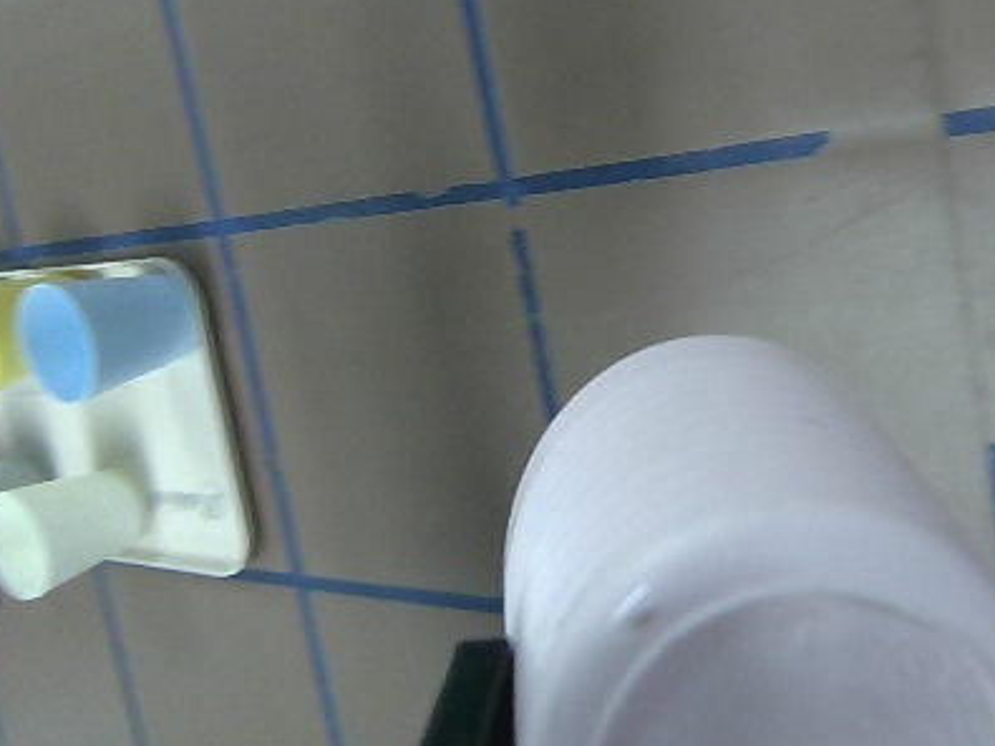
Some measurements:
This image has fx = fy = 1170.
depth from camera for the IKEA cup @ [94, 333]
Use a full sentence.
From the viewpoint of this photo, the IKEA cup @ [94, 333] is 69.9 cm away.
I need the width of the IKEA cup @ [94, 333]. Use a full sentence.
The IKEA cup @ [94, 333] is approximately 6.9 cm in width.
